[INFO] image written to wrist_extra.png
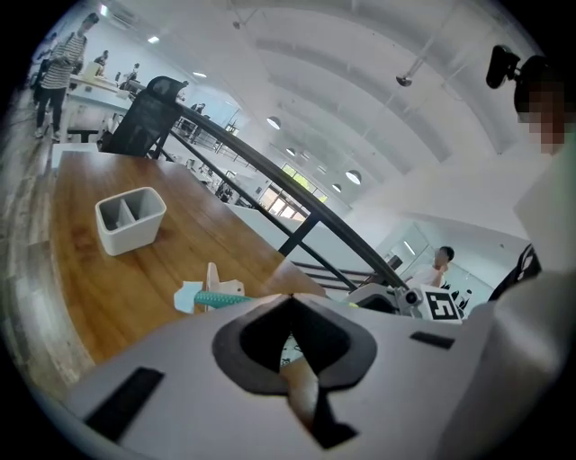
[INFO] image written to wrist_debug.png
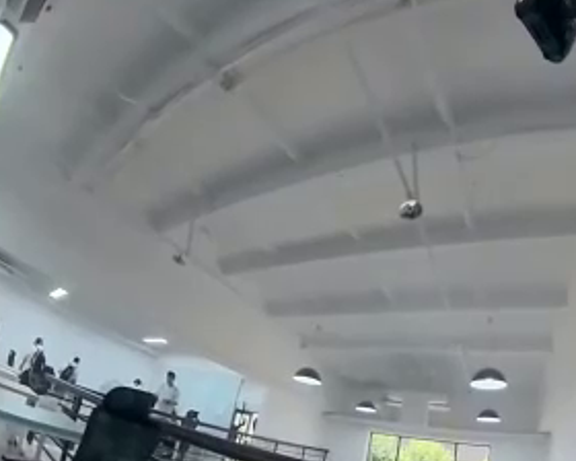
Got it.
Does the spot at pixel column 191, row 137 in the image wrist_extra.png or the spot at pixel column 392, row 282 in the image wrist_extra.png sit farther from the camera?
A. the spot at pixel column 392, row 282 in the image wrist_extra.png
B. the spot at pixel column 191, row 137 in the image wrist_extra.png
B
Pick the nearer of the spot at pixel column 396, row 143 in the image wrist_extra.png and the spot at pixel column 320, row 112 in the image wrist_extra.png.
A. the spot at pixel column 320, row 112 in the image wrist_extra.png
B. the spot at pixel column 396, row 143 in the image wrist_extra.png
B
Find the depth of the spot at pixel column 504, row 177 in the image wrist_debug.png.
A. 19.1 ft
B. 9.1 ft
B
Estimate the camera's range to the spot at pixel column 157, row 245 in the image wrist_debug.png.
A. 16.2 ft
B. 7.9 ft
A
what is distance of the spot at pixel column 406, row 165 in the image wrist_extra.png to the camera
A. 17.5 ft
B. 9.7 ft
B
